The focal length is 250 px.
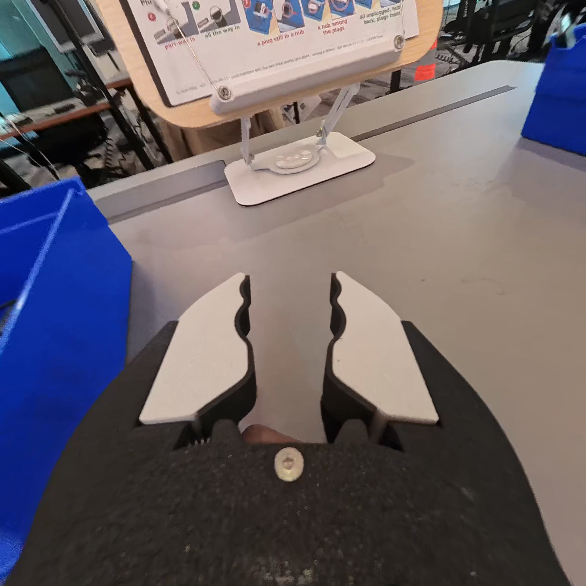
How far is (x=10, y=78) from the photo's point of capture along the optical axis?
1.938 metres

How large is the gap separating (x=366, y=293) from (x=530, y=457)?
13.8 centimetres

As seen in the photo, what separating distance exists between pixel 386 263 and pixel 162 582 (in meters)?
0.245

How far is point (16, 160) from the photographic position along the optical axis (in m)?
3.304

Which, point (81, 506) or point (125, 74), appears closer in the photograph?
point (81, 506)

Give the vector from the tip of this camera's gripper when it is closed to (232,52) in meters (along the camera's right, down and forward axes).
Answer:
(-0.058, -0.226, 0.097)

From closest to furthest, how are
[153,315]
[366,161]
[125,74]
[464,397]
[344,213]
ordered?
[464,397] → [153,315] → [344,213] → [366,161] → [125,74]

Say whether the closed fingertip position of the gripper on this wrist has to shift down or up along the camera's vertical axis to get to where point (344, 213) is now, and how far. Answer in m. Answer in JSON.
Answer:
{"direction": "up", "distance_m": 0.090}

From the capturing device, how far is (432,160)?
0.350 meters

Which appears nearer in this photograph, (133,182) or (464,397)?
(464,397)

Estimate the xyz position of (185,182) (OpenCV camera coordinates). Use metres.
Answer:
(-0.197, -0.203, 0.449)

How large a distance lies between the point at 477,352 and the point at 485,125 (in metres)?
0.413

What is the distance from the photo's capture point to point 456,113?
0.435 m

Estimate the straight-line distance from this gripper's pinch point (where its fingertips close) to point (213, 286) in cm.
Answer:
14.7

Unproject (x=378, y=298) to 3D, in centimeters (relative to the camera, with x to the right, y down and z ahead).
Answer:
(3.6, 0.2, 10.5)

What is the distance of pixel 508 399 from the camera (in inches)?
6.10

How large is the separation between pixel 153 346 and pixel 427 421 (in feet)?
0.272

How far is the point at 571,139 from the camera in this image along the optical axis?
298 mm

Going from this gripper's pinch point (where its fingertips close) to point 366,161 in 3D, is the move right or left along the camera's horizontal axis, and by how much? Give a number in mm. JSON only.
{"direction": "right", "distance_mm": 113}

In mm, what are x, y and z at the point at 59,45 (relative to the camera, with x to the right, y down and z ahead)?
(-1104, -1168, 1160)

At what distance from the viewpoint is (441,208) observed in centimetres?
28.1

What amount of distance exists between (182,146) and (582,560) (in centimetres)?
163.8

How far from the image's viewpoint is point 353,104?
9.153 feet

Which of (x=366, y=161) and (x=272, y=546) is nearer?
(x=272, y=546)

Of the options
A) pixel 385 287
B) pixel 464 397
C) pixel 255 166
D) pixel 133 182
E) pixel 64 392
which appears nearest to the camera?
pixel 464 397

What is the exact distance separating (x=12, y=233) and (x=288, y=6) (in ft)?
1.190

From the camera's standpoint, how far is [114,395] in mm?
66
